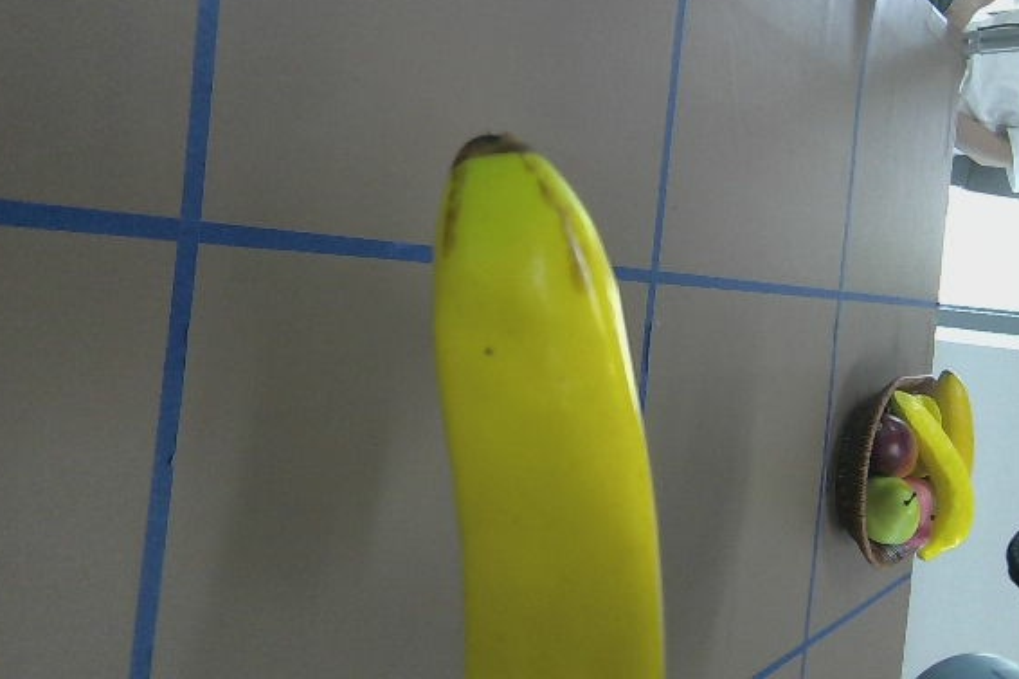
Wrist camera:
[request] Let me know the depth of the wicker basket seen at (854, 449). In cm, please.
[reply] Roughly 96.0 cm from the viewpoint.
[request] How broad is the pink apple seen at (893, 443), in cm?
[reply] Best guess: 4.8 cm.
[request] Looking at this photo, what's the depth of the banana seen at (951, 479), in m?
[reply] 0.982 m.
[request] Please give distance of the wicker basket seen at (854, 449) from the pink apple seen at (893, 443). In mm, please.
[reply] They're about 43 mm apart.
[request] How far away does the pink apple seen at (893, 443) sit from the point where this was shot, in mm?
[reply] It's roughly 950 mm from the lens.
